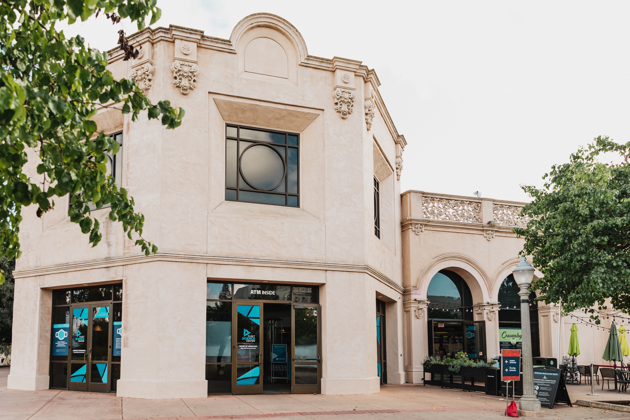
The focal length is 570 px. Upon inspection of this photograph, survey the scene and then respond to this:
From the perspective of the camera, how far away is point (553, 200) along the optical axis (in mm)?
16344

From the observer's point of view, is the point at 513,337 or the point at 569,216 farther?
the point at 513,337

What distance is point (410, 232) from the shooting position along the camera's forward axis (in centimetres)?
2209

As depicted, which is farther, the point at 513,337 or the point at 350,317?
the point at 513,337

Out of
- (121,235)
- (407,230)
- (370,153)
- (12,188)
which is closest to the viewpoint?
(12,188)

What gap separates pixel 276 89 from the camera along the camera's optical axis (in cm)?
1598

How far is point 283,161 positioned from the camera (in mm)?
16344

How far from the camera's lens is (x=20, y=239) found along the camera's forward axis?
674 inches

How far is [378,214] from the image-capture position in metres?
20.5

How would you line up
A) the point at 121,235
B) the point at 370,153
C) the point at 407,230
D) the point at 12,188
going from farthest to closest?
the point at 407,230
the point at 370,153
the point at 121,235
the point at 12,188

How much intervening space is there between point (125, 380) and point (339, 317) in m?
5.68

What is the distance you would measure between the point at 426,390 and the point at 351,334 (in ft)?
14.0

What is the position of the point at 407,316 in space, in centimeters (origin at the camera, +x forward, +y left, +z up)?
(2164, -353, -404)

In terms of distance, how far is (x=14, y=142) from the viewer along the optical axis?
15.4 ft

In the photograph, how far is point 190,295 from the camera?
563 inches

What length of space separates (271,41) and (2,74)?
12805 mm

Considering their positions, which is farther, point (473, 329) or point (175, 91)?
point (473, 329)

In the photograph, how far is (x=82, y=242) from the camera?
51.1 feet

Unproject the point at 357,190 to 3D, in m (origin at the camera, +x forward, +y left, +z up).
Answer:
(16.38, -1.22, 0.56)

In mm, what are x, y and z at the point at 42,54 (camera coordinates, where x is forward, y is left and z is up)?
(5371, 2575, 1472)

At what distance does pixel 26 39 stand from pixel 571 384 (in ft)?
68.7

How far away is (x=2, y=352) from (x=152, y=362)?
57564mm

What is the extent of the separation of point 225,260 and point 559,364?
14986 millimetres
